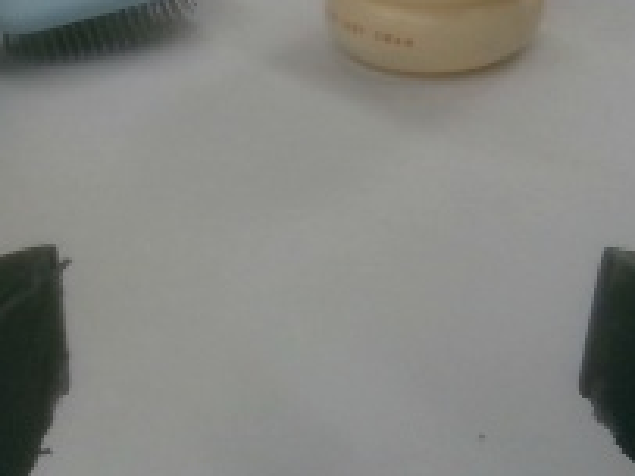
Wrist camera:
the spot at pixel (458,95) depth ... 30.6 cm.
distant one of the spot at pixel (29,176), the spot at pixel (523,389) ... The spot at pixel (29,176).
measured depth of the spot at pixel (10,76) ... 33.8 cm.
depth difference (the spot at pixel (430,89) farther than the spot at pixel (583,198)) ... 6.4 cm.
the spot at pixel (126,208) distance from viewpoint ... 25.0 cm.
